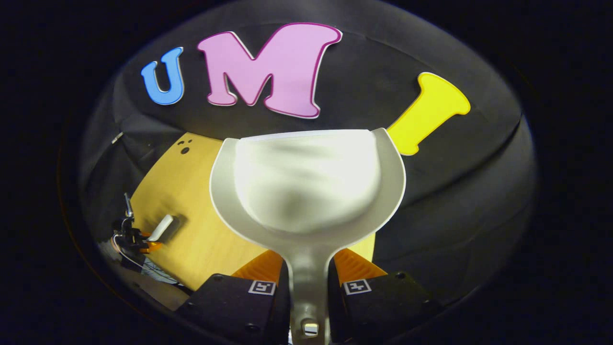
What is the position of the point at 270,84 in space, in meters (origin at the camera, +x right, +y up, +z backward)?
(-0.088, 0.249, -0.295)

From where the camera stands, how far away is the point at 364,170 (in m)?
0.172

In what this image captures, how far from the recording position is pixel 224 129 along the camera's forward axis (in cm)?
51.1

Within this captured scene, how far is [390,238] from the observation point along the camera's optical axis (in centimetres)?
68.6

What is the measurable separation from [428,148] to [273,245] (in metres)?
0.465

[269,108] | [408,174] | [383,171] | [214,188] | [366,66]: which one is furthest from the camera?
[408,174]

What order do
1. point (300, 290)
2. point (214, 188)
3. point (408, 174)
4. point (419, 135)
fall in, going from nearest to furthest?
1. point (300, 290)
2. point (214, 188)
3. point (419, 135)
4. point (408, 174)

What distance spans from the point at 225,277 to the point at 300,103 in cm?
39.1

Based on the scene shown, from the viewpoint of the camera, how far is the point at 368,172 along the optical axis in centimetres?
17.1

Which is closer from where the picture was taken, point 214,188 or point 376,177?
point 214,188

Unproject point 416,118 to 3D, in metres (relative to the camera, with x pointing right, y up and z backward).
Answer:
(0.256, 0.153, -0.266)

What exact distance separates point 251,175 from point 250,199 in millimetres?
34

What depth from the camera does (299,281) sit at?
8.2 centimetres

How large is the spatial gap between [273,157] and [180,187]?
0.596 metres

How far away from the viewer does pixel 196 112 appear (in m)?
0.429

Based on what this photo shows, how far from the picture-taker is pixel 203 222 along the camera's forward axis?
43.1 centimetres

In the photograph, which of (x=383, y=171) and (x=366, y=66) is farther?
(x=366, y=66)

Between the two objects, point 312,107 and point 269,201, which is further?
point 312,107

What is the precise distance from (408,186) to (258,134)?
2.082 feet

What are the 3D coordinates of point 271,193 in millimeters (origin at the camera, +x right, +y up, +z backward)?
(-42, -23, -174)

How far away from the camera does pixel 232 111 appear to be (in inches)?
16.08

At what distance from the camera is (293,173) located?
0.180m

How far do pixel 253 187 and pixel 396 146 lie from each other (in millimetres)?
391
